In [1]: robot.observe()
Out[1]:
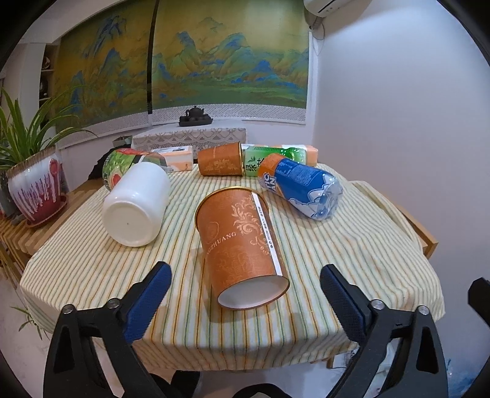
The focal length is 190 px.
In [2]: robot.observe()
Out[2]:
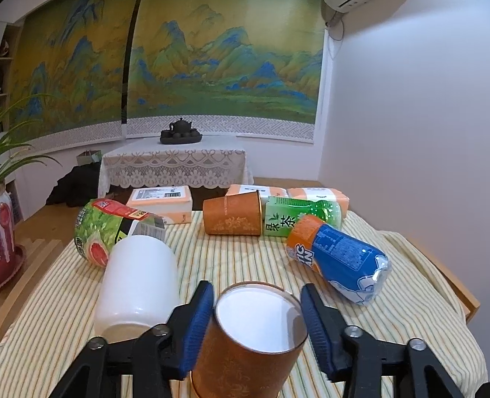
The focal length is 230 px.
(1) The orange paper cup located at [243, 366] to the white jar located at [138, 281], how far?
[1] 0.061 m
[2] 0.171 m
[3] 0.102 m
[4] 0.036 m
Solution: [3] 0.102 m
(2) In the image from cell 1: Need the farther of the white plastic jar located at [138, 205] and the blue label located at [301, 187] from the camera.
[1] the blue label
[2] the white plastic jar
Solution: [1] the blue label
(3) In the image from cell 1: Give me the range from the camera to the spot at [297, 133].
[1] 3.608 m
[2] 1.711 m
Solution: [2] 1.711 m
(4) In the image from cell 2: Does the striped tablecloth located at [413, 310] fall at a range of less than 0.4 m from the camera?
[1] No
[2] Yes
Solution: [2] Yes
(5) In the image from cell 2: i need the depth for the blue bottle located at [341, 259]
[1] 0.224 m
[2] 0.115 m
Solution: [1] 0.224 m
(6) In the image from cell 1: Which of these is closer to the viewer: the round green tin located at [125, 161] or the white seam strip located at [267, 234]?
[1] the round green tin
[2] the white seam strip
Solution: [2] the white seam strip
